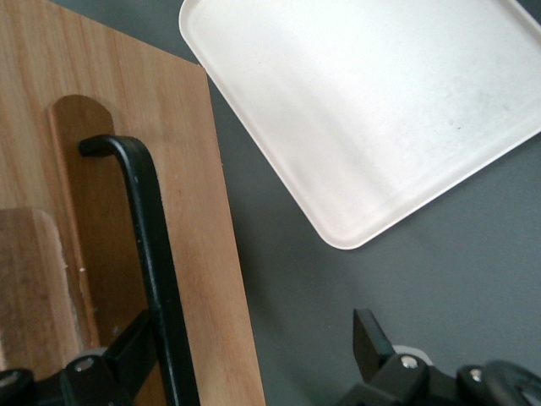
Prompt: Guess how far the black handle bar at pixel (x=147, y=237) is from the lens. Use inches. Answer in JSON.
Response: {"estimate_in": 5.0}

Prompt: What's the camera depth reading for point (x=518, y=36) (inches)? Answer in JSON.
Response: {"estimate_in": 11.0}

Prompt: Depth to point (x=357, y=68), please. Use inches. Answer in JSON.
Response: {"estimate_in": 13.6}

